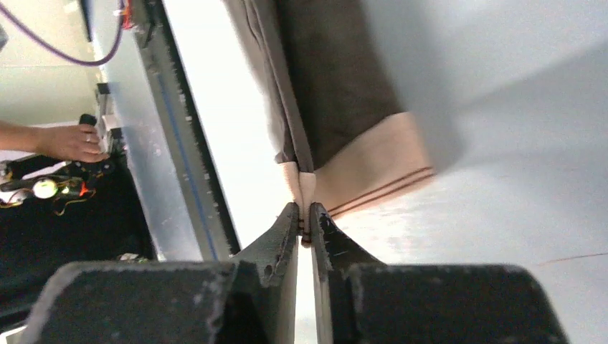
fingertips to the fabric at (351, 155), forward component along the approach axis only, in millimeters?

28 millimeters in the pointing direction.

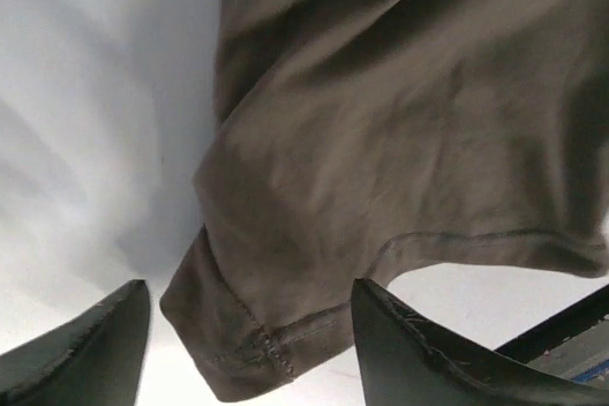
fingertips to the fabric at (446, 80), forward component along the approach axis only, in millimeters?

53 millimeters in the pointing direction.

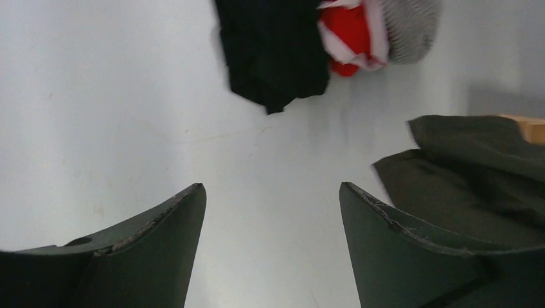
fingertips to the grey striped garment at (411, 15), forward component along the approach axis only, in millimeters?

291 millimeters in the pointing direction.

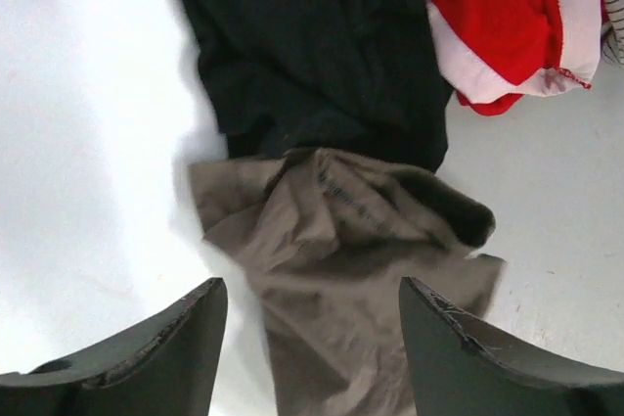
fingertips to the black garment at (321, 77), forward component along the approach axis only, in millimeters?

118 millimeters in the pointing direction.

